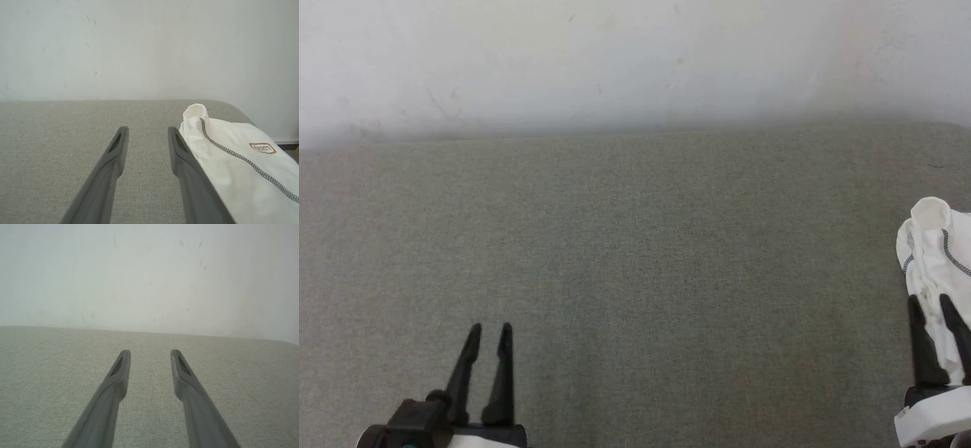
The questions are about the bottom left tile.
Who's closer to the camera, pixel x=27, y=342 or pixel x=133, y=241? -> pixel x=27, y=342
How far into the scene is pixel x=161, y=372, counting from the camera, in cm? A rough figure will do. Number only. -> 29
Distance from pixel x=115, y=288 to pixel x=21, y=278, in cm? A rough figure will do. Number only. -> 30
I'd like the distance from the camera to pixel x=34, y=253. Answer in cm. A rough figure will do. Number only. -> 45
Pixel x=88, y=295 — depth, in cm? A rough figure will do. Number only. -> 53
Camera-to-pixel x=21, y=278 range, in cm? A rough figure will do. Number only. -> 48
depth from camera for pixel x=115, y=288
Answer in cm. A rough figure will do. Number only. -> 52
